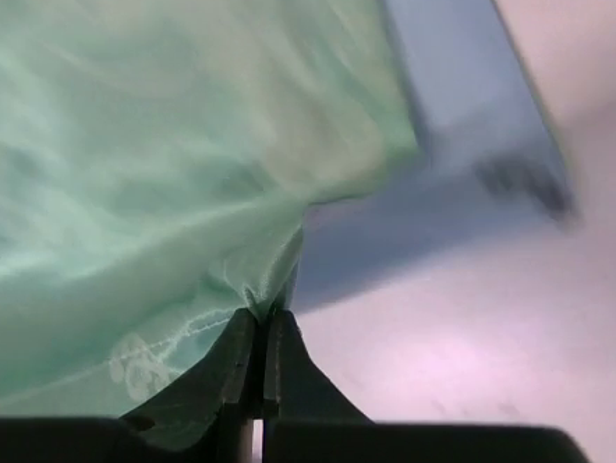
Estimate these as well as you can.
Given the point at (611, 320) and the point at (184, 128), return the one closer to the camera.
That would be the point at (611, 320).
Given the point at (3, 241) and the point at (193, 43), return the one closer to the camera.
That would be the point at (193, 43).
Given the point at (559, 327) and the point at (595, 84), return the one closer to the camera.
That would be the point at (595, 84).
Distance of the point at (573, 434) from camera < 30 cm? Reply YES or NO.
YES
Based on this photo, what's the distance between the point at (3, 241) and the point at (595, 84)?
26.1 cm
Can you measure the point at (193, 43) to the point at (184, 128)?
Around 3.2 cm.
